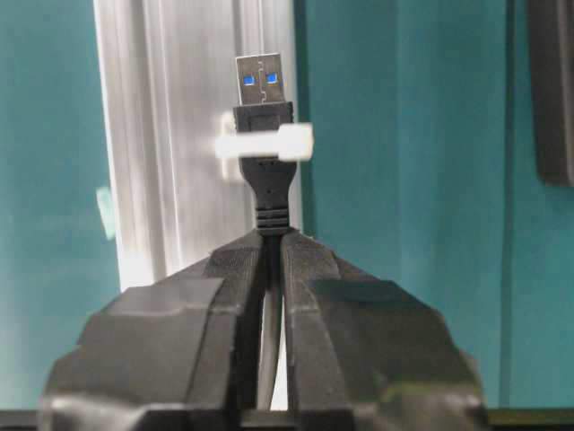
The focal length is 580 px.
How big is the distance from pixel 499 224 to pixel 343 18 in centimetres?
10.2

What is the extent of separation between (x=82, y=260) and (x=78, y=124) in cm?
4.8

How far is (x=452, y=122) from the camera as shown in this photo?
225mm

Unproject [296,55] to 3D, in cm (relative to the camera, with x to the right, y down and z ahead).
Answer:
(0.5, -6.0, 20.8)

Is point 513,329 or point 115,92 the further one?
point 513,329

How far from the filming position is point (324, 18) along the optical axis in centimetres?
20.9

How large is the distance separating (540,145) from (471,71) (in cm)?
4.1

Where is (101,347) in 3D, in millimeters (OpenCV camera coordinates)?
(-22, 15, 71)

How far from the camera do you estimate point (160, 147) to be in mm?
186

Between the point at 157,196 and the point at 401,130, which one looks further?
the point at 401,130

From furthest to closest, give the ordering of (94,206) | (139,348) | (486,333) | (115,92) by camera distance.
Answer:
(486,333) > (94,206) > (115,92) > (139,348)

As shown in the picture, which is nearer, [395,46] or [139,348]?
[139,348]

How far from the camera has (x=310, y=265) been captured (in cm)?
11.9

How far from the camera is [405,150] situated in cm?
22.3

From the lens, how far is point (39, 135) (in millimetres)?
197

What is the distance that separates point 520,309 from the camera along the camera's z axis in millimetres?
244

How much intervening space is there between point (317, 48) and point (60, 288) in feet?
0.412

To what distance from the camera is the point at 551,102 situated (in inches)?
8.61

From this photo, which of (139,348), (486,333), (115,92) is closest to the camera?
(139,348)

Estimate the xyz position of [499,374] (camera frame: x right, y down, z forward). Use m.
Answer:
(0.092, 0.064, 0.247)

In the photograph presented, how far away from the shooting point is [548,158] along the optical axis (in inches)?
8.89

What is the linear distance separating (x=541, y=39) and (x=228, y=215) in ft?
0.441

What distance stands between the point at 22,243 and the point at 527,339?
8.02 inches
